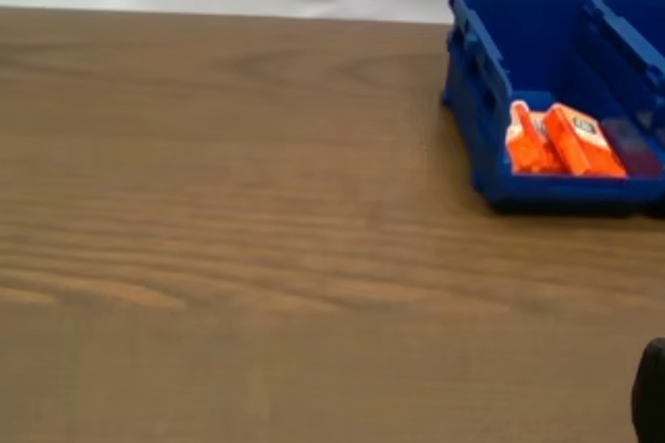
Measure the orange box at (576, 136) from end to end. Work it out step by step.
Actual size ≈ 4.8 cm
Edge pixels: (558, 105), (598, 175)
Size in pixels = √((598 - 558)² + (175 - 105)²) = 81 px
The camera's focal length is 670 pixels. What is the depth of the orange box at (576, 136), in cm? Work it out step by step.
Distance = focal length · actual size / size in pixels = 670 · 4.8 / 81 = 39.7 cm
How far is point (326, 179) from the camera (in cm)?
41.1
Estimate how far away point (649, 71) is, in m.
0.37
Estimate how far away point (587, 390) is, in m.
0.29
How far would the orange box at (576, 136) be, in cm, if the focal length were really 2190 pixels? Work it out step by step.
Distance = focal length · actual size / size in pixels = 2190 · 4.8 / 81 = 129.8 cm
